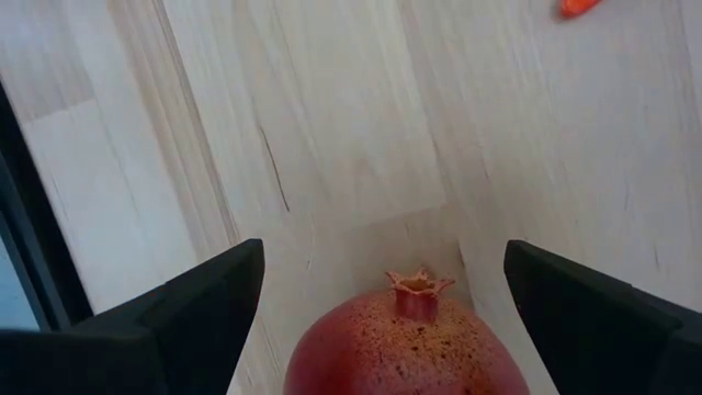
What left-right and up-down translation of the end effector aligns it with the red pomegranate, leaving depth alone?

right: 0.2 centimetres, down: 1.7 centimetres

depth of the red pomegranate

around 9.8 centimetres

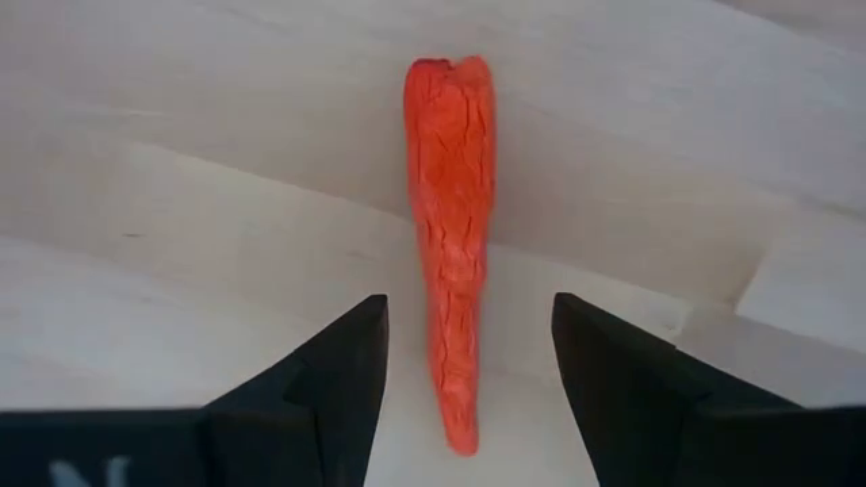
What left-right and up-down translation of the end effector aligns it with the orange carrot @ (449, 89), leaving depth alone?

left: 0.6 centimetres, up: 5.3 centimetres

depth of the orange carrot

around 11.4 centimetres

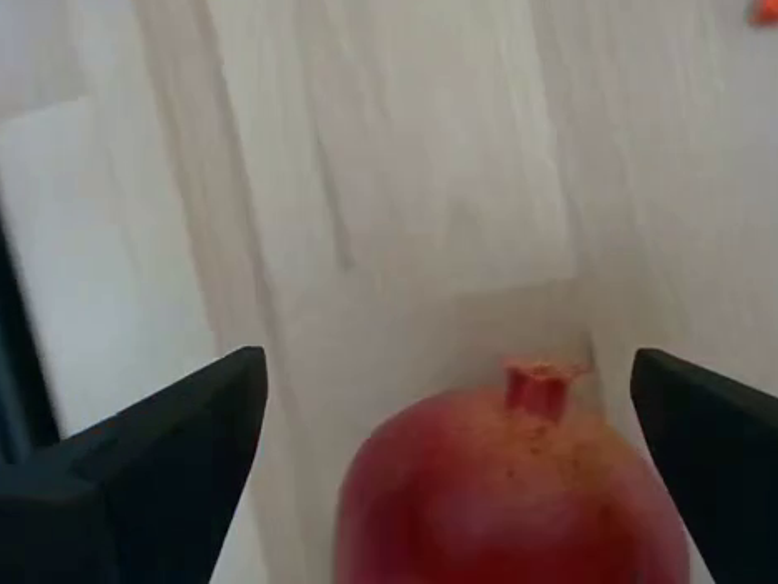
What left-right and up-down translation of the end effector aligns it with the red pomegranate, leaving depth alone?

right: 0.9 centimetres, down: 1.8 centimetres

depth of the red pomegranate

around 10.3 centimetres

